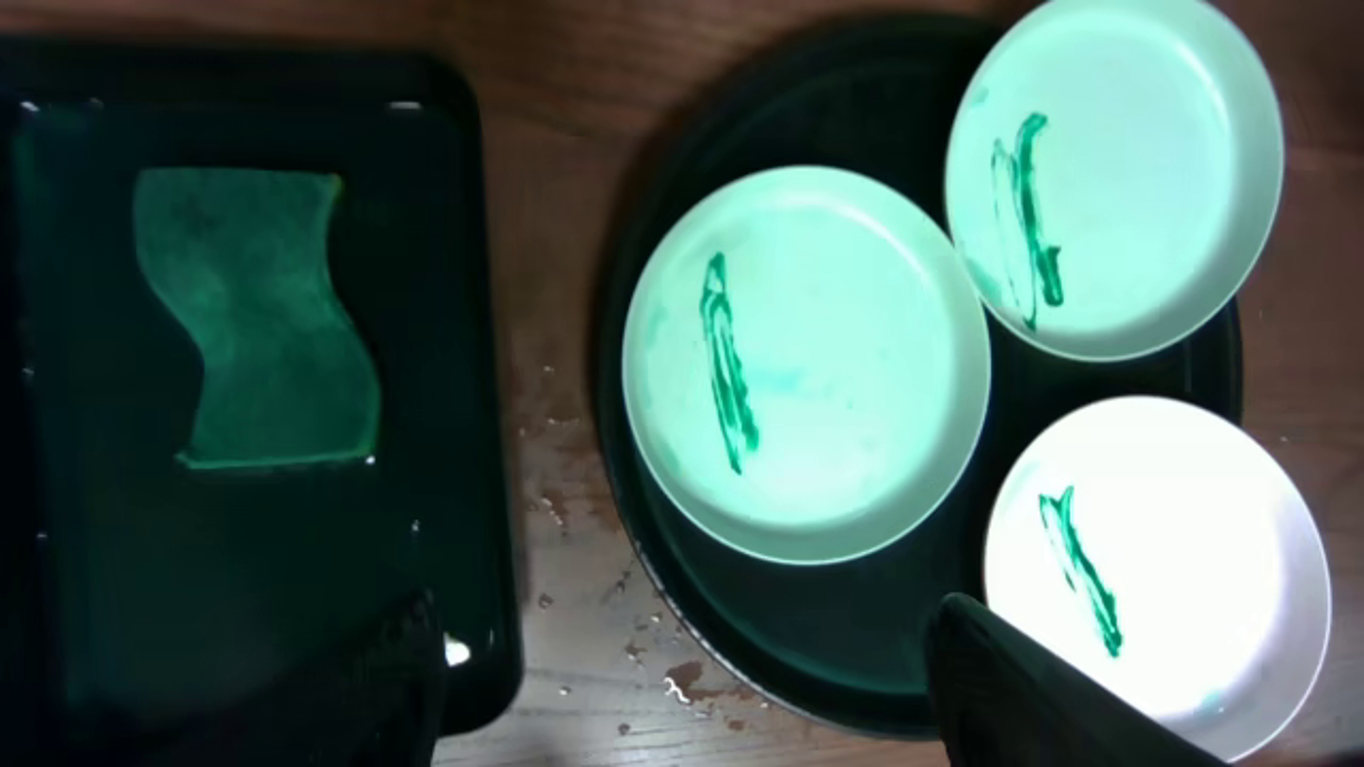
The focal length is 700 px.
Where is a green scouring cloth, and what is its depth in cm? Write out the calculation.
Pixel: (229, 222)
Edges: (230, 168), (283, 464)
Size in the image = √((283 − 230)² + (464 − 168)²) = 301 px
Physical size ≈ 11.4 cm
Distance from the camera = focal length × physical size ÷ size in the image = 700 × 11.4 ÷ 301 = 26.5 cm
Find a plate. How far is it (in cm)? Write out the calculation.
Pixel: (1115, 152)
Edges: (947, 181), (1281, 181)
Size in the image = 1281 − 947 = 334 px
Physical size ≈ 17.8 cm
Distance from the camera = focal length × physical size ÷ size in the image = 700 × 17.8 ÷ 334 = 37.3 cm
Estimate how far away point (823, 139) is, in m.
0.347
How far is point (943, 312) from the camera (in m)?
0.353
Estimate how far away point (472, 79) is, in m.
0.311
